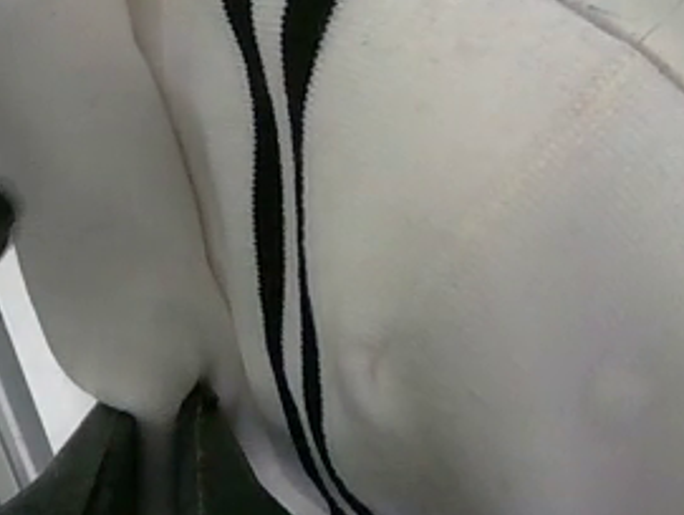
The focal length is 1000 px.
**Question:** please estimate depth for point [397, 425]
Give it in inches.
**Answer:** 4.6 inches

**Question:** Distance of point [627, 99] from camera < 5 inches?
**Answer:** yes

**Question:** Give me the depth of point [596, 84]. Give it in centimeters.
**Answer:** 8.7 centimeters

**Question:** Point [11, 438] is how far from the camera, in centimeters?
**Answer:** 25.8 centimeters

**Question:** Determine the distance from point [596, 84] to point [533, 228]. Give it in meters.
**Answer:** 0.016 meters

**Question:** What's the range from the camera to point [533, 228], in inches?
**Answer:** 3.9 inches

